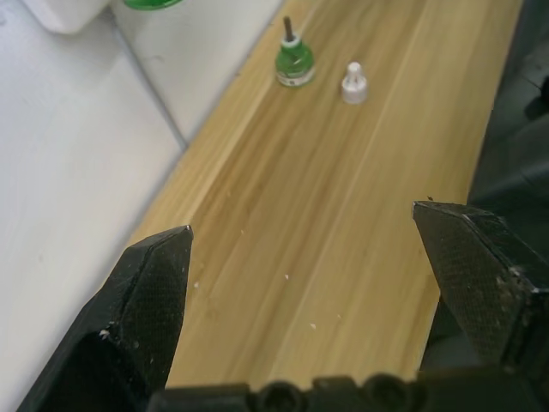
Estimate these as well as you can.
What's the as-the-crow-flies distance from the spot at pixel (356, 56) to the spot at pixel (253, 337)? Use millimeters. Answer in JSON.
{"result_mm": 340}
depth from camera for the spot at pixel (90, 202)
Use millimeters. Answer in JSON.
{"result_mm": 297}
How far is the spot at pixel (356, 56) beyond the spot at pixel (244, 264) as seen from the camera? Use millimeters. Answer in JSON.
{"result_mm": 96}
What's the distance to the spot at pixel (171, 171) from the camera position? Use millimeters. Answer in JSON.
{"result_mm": 377}
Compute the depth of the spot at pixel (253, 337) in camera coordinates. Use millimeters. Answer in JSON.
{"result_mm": 280}
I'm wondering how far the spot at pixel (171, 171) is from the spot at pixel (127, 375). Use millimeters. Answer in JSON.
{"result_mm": 333}
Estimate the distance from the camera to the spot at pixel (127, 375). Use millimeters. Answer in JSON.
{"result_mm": 63}
